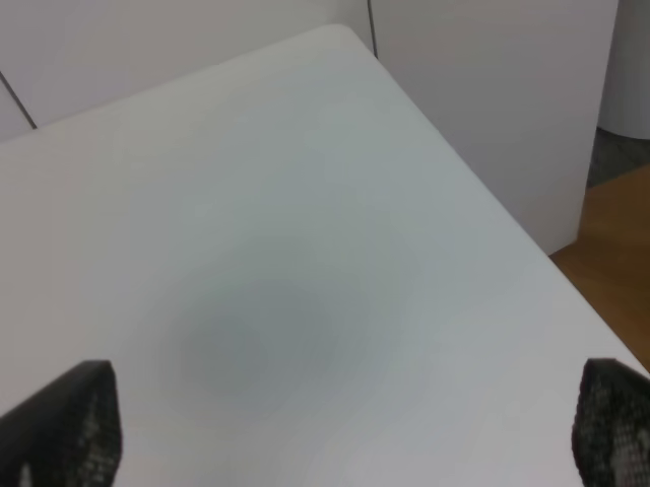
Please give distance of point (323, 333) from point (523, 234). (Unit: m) 0.161
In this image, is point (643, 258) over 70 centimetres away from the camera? Yes
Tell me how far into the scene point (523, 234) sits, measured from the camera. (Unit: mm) 441
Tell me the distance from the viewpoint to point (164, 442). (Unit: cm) 38.2
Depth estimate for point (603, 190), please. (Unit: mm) 1409
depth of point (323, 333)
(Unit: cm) 41.4
